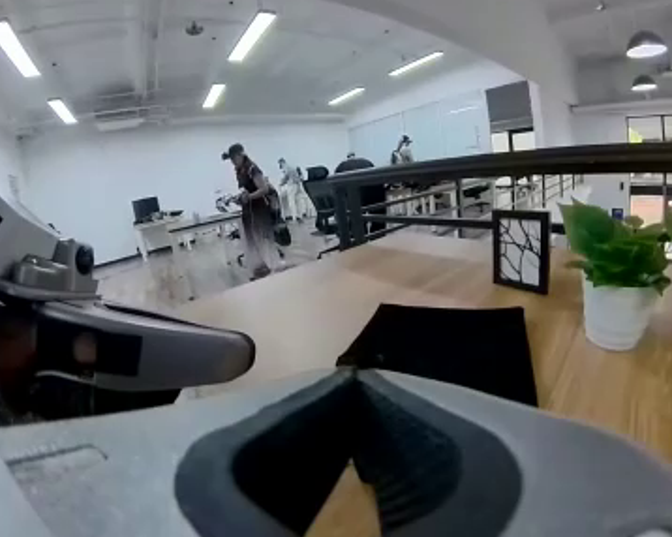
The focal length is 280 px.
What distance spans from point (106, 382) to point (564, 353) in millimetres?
441

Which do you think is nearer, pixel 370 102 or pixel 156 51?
pixel 156 51

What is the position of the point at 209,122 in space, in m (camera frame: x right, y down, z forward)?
(-2.605, -2.867, 5.029)

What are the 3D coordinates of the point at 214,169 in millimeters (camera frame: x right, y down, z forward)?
(-2497, -1958, 5348)

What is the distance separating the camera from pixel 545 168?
657 millimetres

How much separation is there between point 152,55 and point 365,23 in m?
3.193

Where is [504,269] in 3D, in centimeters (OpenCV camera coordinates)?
(32.4, 0.8, 50.0)

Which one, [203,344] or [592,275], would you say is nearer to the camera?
[203,344]

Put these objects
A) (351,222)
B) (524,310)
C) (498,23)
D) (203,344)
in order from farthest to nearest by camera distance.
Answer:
(498,23), (351,222), (524,310), (203,344)

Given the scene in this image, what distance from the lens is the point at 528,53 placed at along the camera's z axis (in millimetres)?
2624

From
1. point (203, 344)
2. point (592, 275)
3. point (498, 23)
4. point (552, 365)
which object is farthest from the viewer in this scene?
point (498, 23)

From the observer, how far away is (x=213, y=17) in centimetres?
264.0

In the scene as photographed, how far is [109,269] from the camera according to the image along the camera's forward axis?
4.583 meters

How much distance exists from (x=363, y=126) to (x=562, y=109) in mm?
4043

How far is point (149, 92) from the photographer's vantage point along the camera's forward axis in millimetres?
4092

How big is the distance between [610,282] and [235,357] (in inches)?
14.31

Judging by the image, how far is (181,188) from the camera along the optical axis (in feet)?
16.823

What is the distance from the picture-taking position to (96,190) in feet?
14.126

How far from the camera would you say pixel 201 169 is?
523.3 centimetres

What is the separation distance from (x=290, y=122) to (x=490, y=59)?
4.204m

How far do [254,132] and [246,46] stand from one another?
286.4 centimetres

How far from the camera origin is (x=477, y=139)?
4.393m

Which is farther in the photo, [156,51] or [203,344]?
[156,51]
